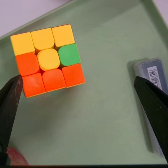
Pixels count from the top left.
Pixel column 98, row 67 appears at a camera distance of 20 cm.
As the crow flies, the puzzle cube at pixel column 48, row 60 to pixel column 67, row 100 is 7 cm.
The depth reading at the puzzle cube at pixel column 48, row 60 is 13 cm.
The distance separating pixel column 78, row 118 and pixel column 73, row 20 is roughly 13 cm.
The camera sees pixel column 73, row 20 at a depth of 20 cm.
